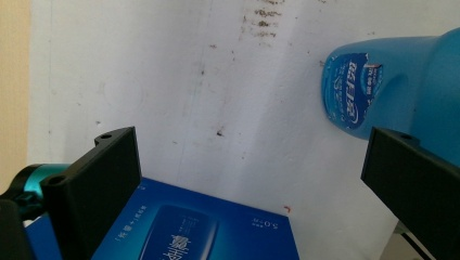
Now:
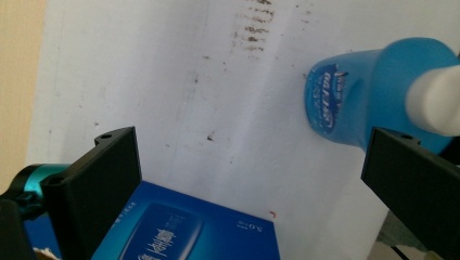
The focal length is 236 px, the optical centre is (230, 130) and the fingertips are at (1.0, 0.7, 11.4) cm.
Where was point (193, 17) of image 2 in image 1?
[197, 1]
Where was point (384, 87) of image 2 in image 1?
[442, 87]
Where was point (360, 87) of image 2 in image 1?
[402, 84]
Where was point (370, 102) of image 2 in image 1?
[419, 105]
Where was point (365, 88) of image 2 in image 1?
[409, 86]
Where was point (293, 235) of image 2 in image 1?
[308, 229]
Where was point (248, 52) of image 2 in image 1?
[259, 39]
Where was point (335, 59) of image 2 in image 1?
[362, 46]
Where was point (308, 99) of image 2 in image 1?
[326, 89]
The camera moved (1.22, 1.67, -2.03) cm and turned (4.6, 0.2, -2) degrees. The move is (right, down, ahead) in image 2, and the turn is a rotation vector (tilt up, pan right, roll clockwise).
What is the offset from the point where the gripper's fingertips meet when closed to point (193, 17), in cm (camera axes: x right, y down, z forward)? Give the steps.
Same point in image 1: (197, 1)
Lens distortion: small
Without the rotation = (197, 1) rotated by (-4.6, -0.2, 2) degrees = (201, 24)
Shift in x = 201 − 193 = 8 px, too small to triangulate
Depth by eye ≈ 28.7 cm
Right of the camera = (x − centre x) × depth / focal length = (193 − 230) × 28.7 / 236 = -4.5 cm
Down from the camera = (y − centre y) × depth / focal length = (17 − 130) × 28.7 / 236 = -13.7 cm
From the fingertips = (right, down, depth) − fingertips = (-4.5, -13.7, 28.7) − (1.0, 0.7, 11.4) = (-5.5, -14.4, 17.3) cm
Between the fingers? no
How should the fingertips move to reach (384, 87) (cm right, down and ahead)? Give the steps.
Same point in image 1: (442, 87)
Lens distortion: small
Without the rotation = (442, 87) rotated by (-4.6, -0.2, 2) degrees = (439, 114)
Shift in x = 439 − 384 = 55 px
Pixels from centre = 439 − 230 = 209 px
Depth = (focal length × move right − pixels from centre × move ahead) / shift = (236 × 1.22 − 209 × (-2.03)) / 55 = (287.92 − (-424.27)) / 55 = 712.19 / 55 = 12.9 cm
Right of the camera = (x − centre x) × depth / focal length = (384 − 230) × 12.9 / 236 = 8.4 cm
Down from the camera = (y − centre y) × depth / focal length = (87 − 130) × 12.9 / 236 = -2.4 cm
From the fingertips = (right, down, depth) − fingertips = (8.4, -2.4, 12.9) − (1.0, 0.7, 11.4) = (7.4, -3.1, 1.5) cm
Between the fingers? no
